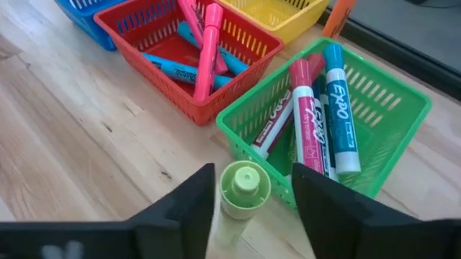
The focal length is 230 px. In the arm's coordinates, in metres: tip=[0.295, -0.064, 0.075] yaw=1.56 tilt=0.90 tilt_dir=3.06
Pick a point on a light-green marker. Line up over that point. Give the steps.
Light-green marker: at (244, 188)
Where the gripper would land: (234, 212)
Offset right in the image ≈ -0.008 m, after correcting for the viewing angle (in raw pixels, the point is right of the landing spot)
Offset up in the image ≈ -0.016 m, after correcting for the viewing angle (in raw pixels, the point is above the landing spot)
Image right, in the arm's axes = (cos(yaw), sin(yaw)) = (cos(1.56), sin(1.56)) = (0.011, 1.000)
Image up, in the arm's axes = (-sin(yaw), cos(yaw)) = (-1.000, 0.011)
Move = offset right * image right + offset up * image up = -0.008 * (0.011, 1.000) + (-0.016) * (-1.000, 0.011) = (0.016, -0.008) m
Target = tip + move = (0.295, -0.064) + (0.016, -0.008) = (0.311, -0.072) m
Length of the move = sqrt(0.016^2 + (-0.008)^2) = 0.018 m
Lined up before moving (within 0.02 m)? 0.018 < 0.02, so yes
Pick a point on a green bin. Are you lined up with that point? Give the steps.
Green bin: at (403, 116)
Where the gripper would land: (234, 212)
Offset right in the image ≈ 0.151 m
Offset up in the image ≈ 0.078 m
Image right, in the arm's axes = (cos(yaw), sin(yaw)) = (cos(1.56), sin(1.56)) = (0.011, 1.000)
Image up, in the arm's axes = (-sin(yaw), cos(yaw)) = (-1.000, 0.011)
Move = offset right * image right + offset up * image up = 0.151 * (0.011, 1.000) + 0.078 * (-1.000, 0.011) = (-0.076, 0.152) m
Target = tip + move = (0.295, -0.064) + (-0.076, 0.152) = (0.219, 0.088) m
Length of the move = sqrt((-0.076)^2 + 0.152^2) = 0.170 m
Lined up (within 0.02 m)? 0.170 >= 0.02, so no
